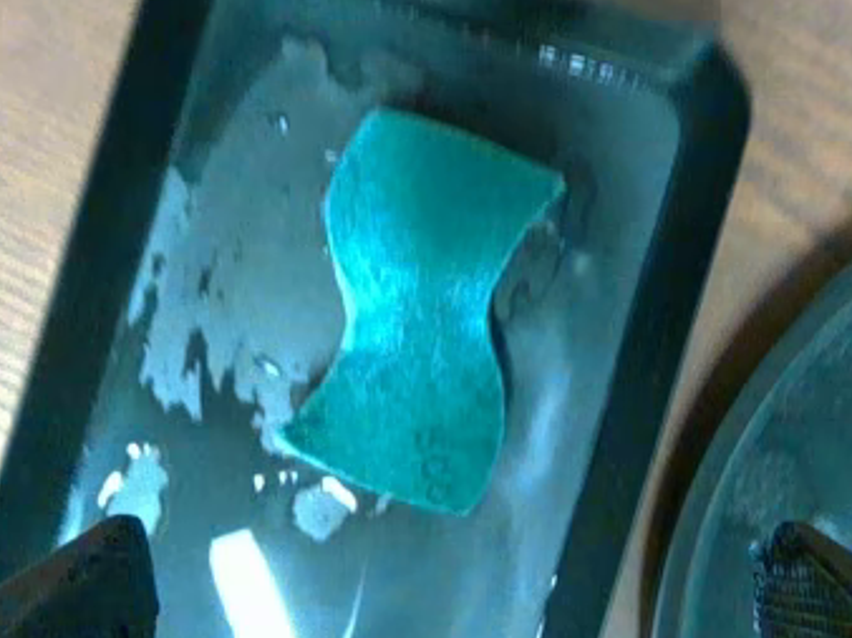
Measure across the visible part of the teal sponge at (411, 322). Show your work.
True span ≈ 11.6 cm
Endpoints: (369, 491), (461, 129)
Apparent span = √((461 − 369)² + (491 − 129)²) = 374 px
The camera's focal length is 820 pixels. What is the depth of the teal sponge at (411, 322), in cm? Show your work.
Depth = focal length × true span / apparent span = 820 × 11.6 / 374 = 25.4 cm
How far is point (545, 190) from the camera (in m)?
0.261
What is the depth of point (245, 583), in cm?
28.2
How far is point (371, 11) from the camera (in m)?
0.285
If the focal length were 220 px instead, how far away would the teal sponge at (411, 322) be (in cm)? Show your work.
Depth = focal length × true span / apparent span = 220 × 11.6 / 374 = 6.8 cm
